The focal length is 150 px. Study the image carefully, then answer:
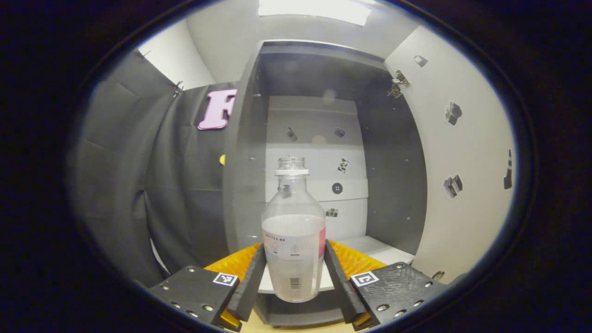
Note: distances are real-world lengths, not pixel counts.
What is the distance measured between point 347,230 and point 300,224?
0.453 metres

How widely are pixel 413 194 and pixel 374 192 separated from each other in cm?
18.3

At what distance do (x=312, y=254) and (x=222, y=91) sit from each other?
3.630 feet

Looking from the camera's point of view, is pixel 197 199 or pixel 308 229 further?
pixel 197 199

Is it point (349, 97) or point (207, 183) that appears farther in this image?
point (207, 183)

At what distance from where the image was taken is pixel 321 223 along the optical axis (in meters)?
0.114

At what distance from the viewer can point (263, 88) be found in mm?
373

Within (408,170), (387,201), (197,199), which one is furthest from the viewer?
(197,199)

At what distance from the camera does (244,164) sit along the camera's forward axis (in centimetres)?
23.1

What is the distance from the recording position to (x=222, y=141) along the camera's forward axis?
0.717 m

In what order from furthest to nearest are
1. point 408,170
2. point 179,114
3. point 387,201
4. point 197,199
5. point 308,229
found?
point 179,114 > point 197,199 > point 387,201 > point 408,170 > point 308,229

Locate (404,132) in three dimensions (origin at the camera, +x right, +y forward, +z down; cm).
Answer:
(28.9, 30.2, -11.0)

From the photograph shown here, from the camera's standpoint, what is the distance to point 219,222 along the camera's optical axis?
2.028 feet

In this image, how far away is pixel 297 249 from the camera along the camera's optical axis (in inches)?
3.98

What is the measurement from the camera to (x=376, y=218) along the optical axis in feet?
1.377

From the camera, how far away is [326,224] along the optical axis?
18.32 inches

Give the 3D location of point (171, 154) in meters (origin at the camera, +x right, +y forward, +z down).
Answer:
(-0.731, 0.647, -0.094)

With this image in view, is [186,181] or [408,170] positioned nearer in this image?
[408,170]

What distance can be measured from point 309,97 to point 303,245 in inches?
24.68

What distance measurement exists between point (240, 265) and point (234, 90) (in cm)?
106.1

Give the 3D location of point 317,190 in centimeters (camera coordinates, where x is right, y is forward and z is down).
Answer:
(7.7, 48.7, 8.4)

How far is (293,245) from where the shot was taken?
10.1 centimetres

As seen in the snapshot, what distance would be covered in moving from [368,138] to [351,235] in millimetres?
412
